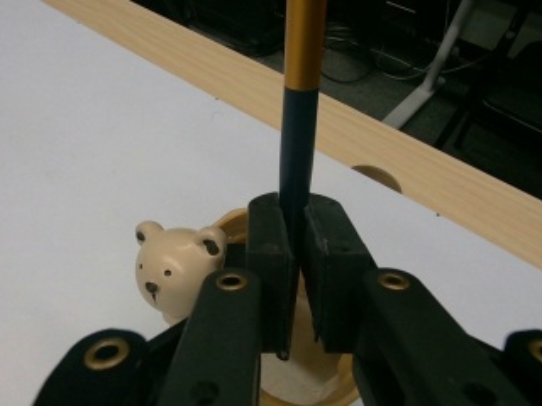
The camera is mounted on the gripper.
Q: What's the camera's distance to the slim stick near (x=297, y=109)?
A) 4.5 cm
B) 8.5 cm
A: B) 8.5 cm
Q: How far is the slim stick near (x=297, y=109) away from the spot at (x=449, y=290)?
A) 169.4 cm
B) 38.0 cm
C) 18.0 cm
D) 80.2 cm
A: C) 18.0 cm
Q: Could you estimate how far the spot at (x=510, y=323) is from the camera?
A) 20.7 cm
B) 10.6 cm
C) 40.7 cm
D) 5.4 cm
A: A) 20.7 cm
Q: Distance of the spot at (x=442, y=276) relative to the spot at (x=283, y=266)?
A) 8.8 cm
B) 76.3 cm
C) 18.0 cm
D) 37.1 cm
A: C) 18.0 cm
